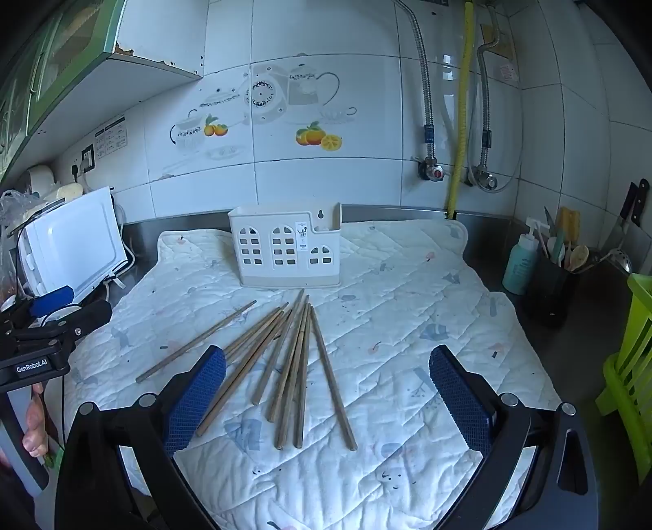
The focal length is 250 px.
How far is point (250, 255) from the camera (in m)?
0.433
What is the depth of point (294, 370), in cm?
28.3
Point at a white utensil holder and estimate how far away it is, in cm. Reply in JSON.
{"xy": [286, 245], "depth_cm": 41.7}
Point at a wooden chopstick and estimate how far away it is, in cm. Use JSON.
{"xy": [207, 334], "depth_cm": 34.0}
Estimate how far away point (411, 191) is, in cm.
52.2
